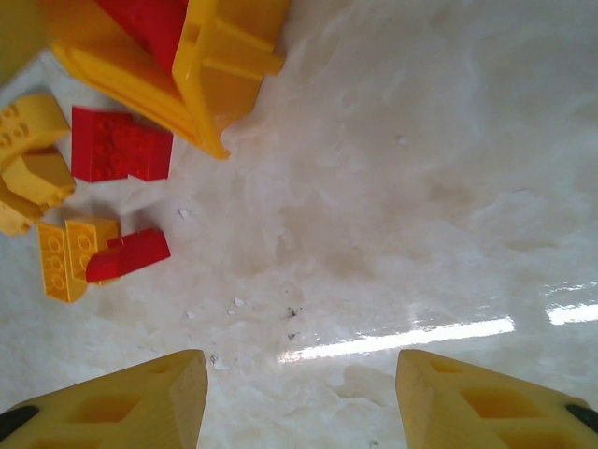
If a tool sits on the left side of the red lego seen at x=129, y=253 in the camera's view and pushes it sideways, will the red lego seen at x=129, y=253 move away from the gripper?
No.
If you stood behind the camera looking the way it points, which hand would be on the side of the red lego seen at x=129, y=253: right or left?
Left.
